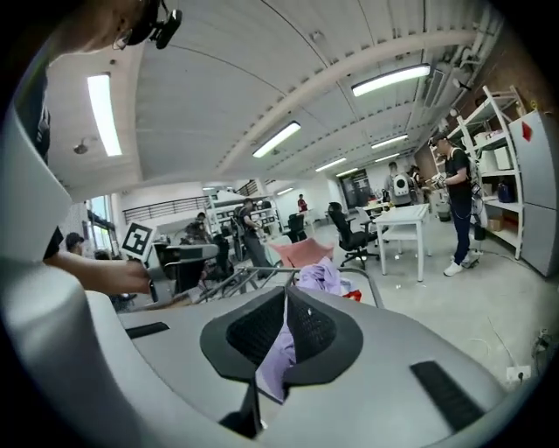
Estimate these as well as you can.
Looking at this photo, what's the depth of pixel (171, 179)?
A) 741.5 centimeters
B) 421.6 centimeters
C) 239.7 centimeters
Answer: C
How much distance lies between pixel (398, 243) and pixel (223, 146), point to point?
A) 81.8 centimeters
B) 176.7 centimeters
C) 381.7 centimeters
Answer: C
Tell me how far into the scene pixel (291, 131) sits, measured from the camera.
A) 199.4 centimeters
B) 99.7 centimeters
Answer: A
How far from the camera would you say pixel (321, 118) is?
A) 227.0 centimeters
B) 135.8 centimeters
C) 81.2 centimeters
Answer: A
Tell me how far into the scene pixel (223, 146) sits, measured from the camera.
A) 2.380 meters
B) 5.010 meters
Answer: A
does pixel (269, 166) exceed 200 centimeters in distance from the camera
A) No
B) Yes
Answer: B
